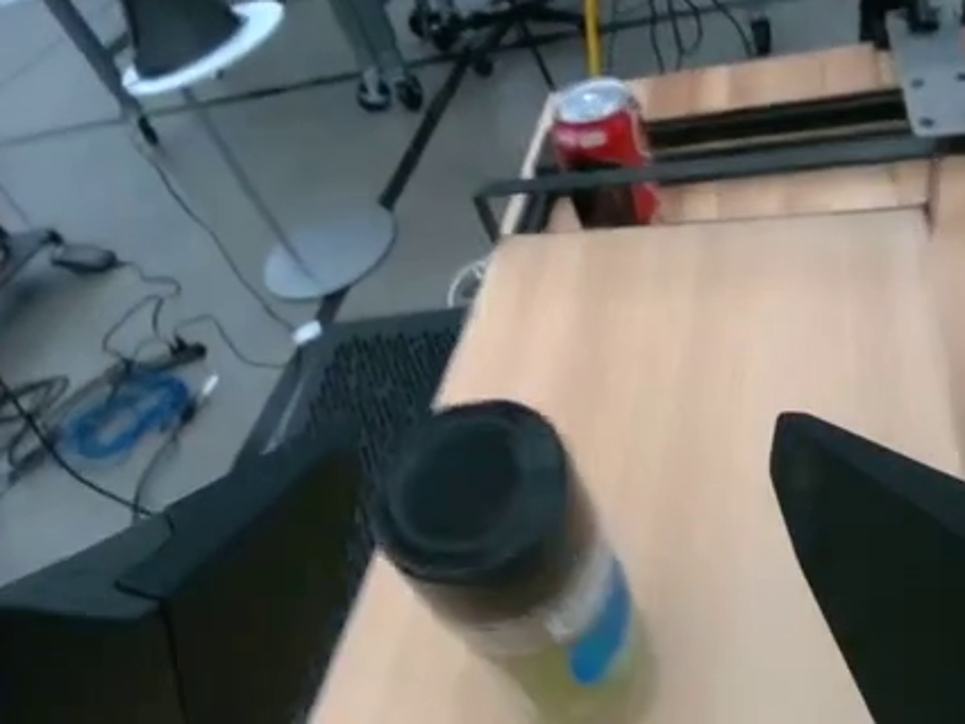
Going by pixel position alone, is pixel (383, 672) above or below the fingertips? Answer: below
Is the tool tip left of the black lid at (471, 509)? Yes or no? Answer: no
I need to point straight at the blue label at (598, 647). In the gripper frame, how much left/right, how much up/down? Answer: right by 1.1 cm, down by 8.1 cm
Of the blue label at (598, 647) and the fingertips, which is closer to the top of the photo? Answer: the fingertips
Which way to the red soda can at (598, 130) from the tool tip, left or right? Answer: right
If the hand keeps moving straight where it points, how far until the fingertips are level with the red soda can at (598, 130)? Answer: about 41.3 cm
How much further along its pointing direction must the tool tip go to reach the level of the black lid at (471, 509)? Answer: about 3.0 cm
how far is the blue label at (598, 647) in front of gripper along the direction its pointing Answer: about 4.5 cm
